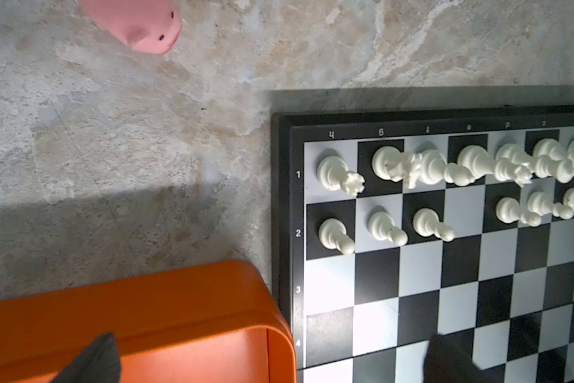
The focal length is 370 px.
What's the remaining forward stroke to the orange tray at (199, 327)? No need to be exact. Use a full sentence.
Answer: The axial distance from the jaws to the orange tray is 48 mm.
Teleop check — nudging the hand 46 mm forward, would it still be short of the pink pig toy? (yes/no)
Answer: Yes.
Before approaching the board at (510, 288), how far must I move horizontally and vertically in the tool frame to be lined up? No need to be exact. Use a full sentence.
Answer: The alignment correction needed for the board at (510, 288) in gripper coordinates is 173 mm to the right and 119 mm down.
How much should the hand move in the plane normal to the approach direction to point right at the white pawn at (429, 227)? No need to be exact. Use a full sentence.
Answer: To center the white pawn at (429, 227) on the tool axis, the gripper moves 97 mm to the right and 56 mm down.
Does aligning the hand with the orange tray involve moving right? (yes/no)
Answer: No.
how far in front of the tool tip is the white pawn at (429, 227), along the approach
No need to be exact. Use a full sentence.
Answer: Measured along the approach axis, the fingertips are short of the white pawn at (429, 227) by 114 mm.
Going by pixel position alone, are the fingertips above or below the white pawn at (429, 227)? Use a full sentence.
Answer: In the image, the fingertips are below the white pawn at (429, 227).
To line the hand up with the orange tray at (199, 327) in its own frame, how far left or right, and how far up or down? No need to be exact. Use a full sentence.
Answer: The in-plane displacement from the gripper axis to the orange tray at (199, 327) amounts to 29 mm to the left and 51 mm down.
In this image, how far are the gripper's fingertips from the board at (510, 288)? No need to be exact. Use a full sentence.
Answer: The gap from the gripper tips to the board is around 245 mm.
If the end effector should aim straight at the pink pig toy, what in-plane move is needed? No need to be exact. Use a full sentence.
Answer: The horizontal and vertical correction to target the pink pig toy is 61 mm to the left and 65 mm up.
